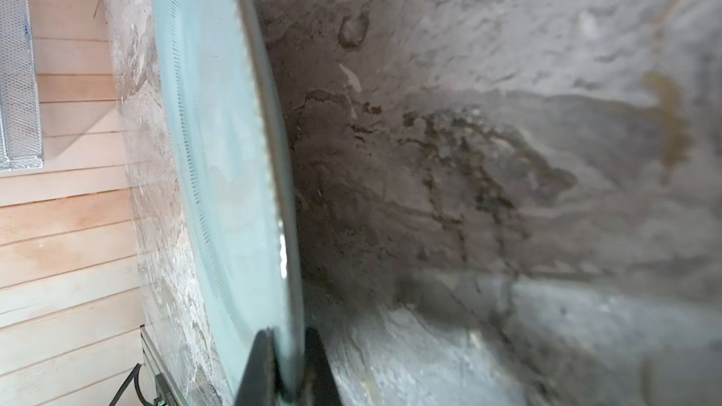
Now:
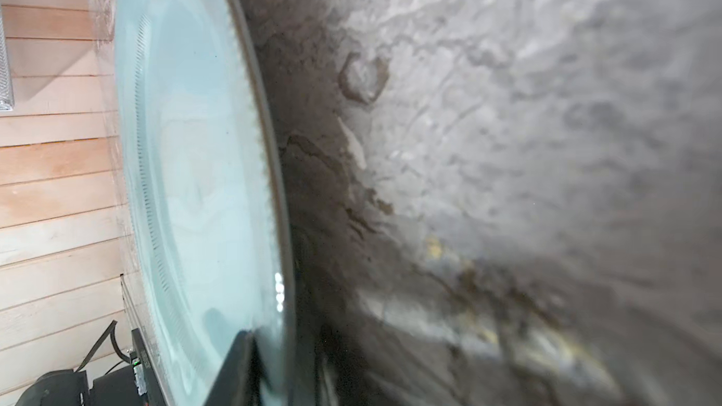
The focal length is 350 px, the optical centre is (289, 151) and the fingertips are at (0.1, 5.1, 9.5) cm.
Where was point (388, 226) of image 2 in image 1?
[379, 122]
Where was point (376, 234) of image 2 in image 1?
[372, 133]
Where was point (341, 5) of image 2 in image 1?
out of view
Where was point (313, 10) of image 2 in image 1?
out of view
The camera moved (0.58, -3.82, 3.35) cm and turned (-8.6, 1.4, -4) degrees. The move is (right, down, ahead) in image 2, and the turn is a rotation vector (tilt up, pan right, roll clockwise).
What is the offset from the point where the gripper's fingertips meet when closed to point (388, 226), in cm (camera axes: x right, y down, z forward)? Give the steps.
In image 1: (379, 122)
Lens distortion: small
Without the rotation = (379, 122) rotated by (8.6, -1.4, 4) degrees = (376, 75)
Shift in y = 75 - 226 = -151 px
Pixels from centre = 75 - 151 = -76 px
Depth = (focal length * move down - pixels from centre * move ahead) / shift = (350 * (-3.82) - (-76) * 3.35) / (-151) = (-1337 - (-254.6)) / (-151) = -1082.4 / (-151) = 7.2 cm
Right of the camera = (x - centre x) * depth / focal length = (388 - 289) * 7.2 / 350 = 2.0 cm
Down from the camera = (y - centre y) * depth / focal length = (226 - 151) * 7.2 / 350 = 1.5 cm
From the fingertips = (right, down, depth) - fingertips = (2.0, 1.5, 7.2) - (0.1, 5.1, 9.5) = (1.9, -3.6, -2.3) cm
Would closing now pinch that exact spot? no
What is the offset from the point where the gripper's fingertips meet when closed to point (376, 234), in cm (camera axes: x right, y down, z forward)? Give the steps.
In image 1: (372, 133)
Lens distortion: small
Without the rotation = (372, 133) rotated by (8.6, -1.4, 4) degrees = (367, 85)
Shift in y = 85 - 234 = -149 px
Pixels from centre = 85 - 151 = -66 px
Depth = (focal length * move down - pixels from centre * move ahead) / shift = (350 * (-3.82) - (-66) * 3.35) / (-149) = (-1337 - (-221.1)) / (-149) = -1115.9 / (-149) = 7.5 cm
Right of the camera = (x - centre x) * depth / focal length = (376 - 289) * 7.5 / 350 = 1.9 cm
Down from the camera = (y - centre y) * depth / focal length = (234 - 151) * 7.5 / 350 = 1.8 cm
From the fingertips = (right, down, depth) - fingertips = (1.9, 1.8, 7.5) - (0.1, 5.1, 9.5) = (1.8, -3.3, -2.0) cm
Would closing now pinch that exact spot? no
